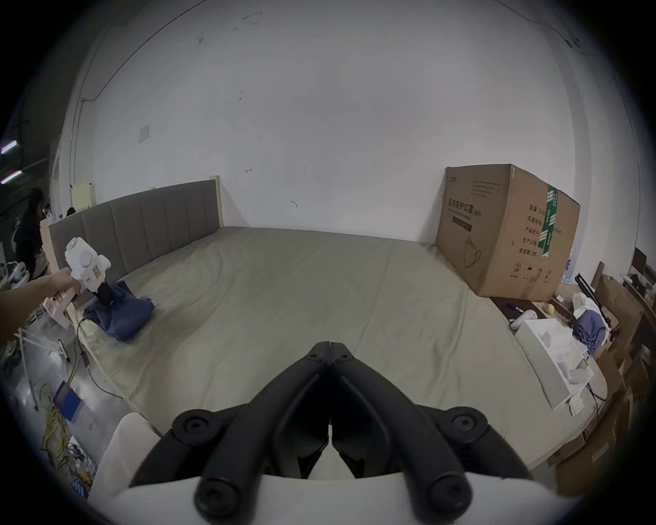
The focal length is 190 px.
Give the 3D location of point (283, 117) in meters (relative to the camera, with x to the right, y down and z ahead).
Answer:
(-0.281, -0.913, 0.984)

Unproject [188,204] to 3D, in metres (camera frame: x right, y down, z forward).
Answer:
(-0.847, -0.355, 0.954)

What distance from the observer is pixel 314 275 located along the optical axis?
0.686 metres

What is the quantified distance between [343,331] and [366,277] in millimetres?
293

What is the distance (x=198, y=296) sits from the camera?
1.708 ft

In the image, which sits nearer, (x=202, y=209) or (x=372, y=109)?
(x=372, y=109)

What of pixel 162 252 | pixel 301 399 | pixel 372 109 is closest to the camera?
pixel 301 399

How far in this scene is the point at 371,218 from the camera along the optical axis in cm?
116.0

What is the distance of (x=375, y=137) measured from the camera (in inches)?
37.79

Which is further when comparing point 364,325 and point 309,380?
point 364,325

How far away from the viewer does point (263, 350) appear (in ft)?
1.229

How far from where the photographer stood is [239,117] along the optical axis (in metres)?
1.004

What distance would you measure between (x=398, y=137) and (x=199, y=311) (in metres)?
1.255

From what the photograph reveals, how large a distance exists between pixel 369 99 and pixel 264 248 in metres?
1.049

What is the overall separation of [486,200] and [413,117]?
26.93 inches

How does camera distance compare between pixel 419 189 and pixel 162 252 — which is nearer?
pixel 162 252

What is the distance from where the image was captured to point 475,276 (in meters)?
0.635

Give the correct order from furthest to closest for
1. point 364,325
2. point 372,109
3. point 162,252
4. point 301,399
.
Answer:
1. point 372,109
2. point 162,252
3. point 364,325
4. point 301,399

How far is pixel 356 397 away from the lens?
64mm

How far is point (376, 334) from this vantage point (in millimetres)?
436

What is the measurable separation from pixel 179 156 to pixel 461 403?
6.947 ft

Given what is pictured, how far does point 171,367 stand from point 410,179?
51.85 inches

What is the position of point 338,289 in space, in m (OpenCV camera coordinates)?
(0.034, 0.083, 0.610)
